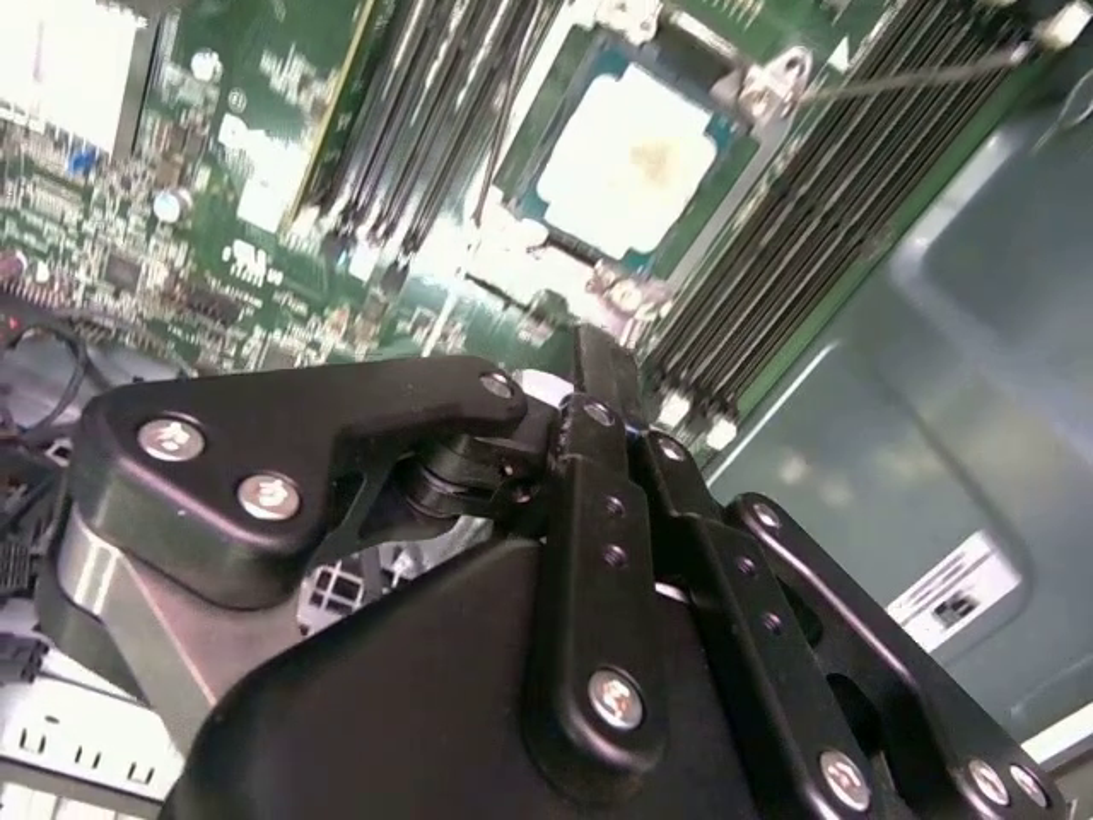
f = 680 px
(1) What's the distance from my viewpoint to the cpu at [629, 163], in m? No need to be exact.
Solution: 0.20
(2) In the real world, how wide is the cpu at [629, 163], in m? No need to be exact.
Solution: 0.04
